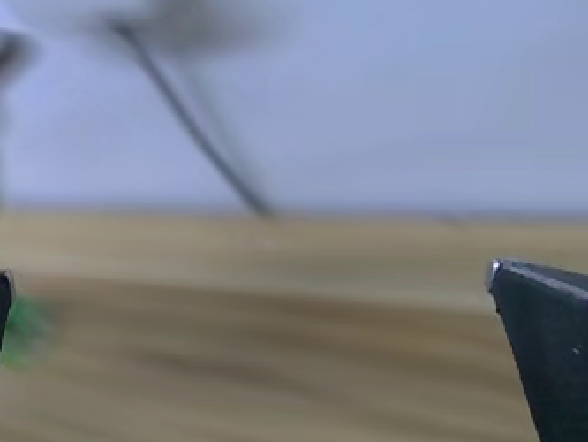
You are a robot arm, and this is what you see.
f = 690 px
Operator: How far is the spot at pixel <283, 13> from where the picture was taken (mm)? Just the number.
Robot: 305
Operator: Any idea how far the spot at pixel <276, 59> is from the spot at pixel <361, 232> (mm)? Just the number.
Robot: 122
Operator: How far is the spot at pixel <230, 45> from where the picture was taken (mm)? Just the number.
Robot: 330
